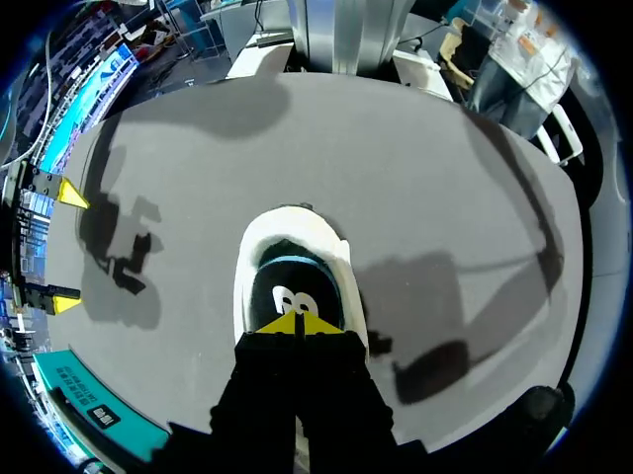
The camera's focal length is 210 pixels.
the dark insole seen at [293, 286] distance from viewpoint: 5 inches
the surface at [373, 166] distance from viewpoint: 9 inches
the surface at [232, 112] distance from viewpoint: 10 inches
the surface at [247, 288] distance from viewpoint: 5 inches
